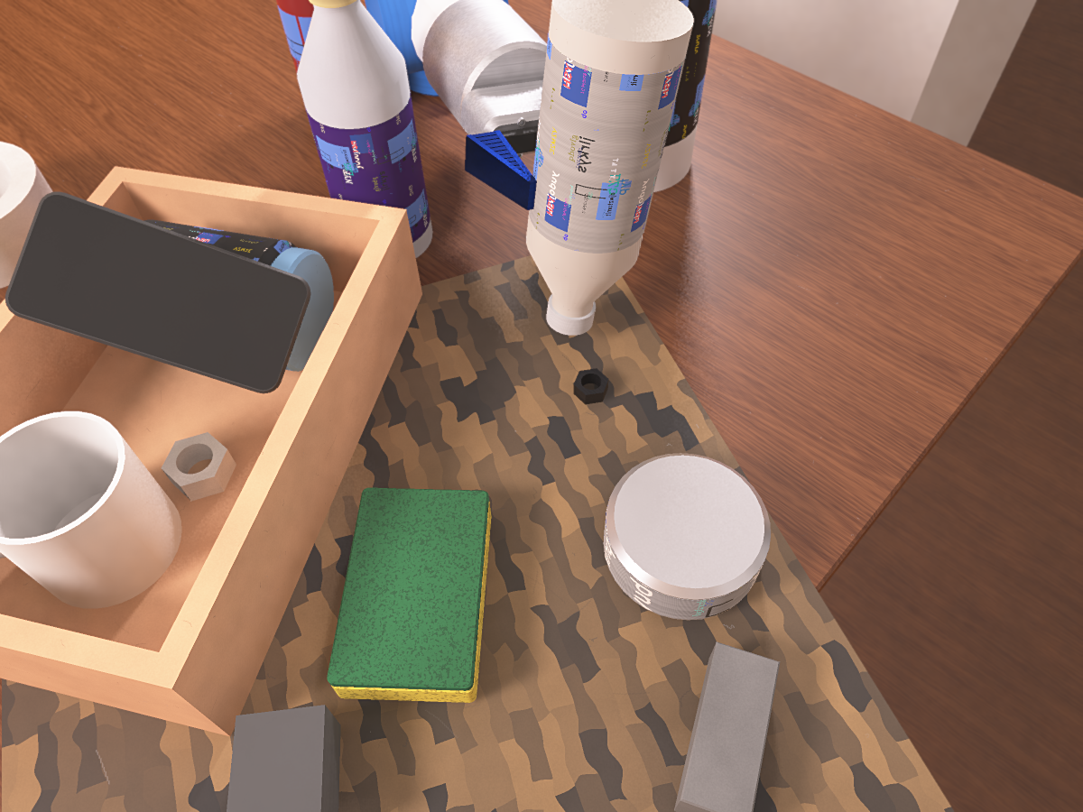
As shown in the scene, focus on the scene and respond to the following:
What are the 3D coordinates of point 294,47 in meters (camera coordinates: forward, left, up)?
(0.623, 0.186, 0.271)

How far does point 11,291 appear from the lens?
16.79 inches

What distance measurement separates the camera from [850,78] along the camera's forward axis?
1.330 metres

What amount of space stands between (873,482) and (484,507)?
0.226 metres

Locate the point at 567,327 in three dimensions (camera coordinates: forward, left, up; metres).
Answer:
(0.513, -0.016, 0.049)

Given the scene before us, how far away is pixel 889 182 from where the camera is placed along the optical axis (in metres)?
0.632

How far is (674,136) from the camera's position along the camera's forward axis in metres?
0.594

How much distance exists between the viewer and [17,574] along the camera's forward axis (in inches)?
17.64

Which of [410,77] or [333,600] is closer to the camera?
[333,600]

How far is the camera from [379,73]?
18.85 inches

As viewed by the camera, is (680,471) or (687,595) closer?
(687,595)

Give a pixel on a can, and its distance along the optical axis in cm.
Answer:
(685,536), 42.0 cm

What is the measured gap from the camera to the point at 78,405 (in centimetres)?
51.5

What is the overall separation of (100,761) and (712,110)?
62.0cm

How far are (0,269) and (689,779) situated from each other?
0.551 m

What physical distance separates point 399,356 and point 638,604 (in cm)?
22.3

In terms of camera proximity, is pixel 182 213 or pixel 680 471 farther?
pixel 182 213

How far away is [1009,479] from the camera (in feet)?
4.527

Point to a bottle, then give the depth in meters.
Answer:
(600, 143), 0.400 meters
